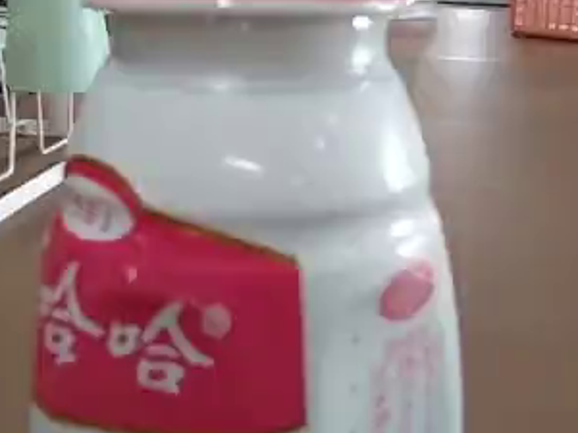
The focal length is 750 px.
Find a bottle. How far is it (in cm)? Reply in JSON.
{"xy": [247, 405], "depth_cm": 8.0}
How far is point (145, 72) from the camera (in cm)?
8.4
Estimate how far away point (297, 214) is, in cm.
8.1
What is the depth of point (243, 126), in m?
0.08
